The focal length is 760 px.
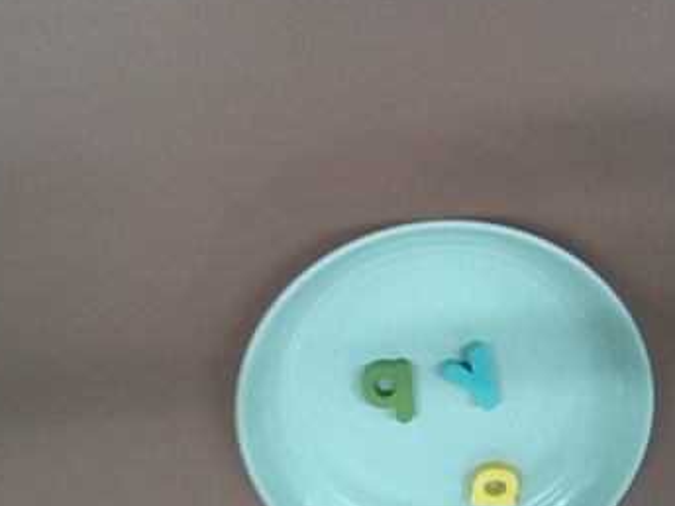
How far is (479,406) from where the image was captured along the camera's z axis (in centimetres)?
37.4

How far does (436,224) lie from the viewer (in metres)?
0.325

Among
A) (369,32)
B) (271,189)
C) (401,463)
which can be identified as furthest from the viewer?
(401,463)

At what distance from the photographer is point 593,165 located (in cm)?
33.9

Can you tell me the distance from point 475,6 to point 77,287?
22.4cm

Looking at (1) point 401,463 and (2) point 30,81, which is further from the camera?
(1) point 401,463

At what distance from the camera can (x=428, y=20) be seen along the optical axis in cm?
32.8

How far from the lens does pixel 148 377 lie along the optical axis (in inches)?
15.23

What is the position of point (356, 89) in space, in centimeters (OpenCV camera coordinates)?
(0.9, -7.1, 33.8)

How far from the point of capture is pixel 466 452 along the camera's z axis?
15.06 inches

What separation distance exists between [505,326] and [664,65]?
137 millimetres

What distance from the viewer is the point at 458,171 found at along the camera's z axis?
345mm

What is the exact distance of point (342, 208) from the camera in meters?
0.354

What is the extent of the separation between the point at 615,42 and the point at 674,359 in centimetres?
15.7

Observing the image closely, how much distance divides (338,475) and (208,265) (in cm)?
12.7

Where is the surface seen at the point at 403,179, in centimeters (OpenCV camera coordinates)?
(3.0, -3.3, 34.8)

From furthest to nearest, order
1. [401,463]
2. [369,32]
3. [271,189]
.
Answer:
[401,463] > [271,189] > [369,32]

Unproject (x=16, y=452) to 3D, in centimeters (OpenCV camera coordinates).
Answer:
(-16.7, 10.5, 40.6)

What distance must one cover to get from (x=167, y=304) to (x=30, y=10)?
0.138 m

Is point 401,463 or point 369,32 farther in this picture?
point 401,463

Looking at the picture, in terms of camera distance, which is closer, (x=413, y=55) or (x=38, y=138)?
(x=413, y=55)

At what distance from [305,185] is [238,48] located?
0.064 m

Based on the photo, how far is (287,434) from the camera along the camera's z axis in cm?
38.0
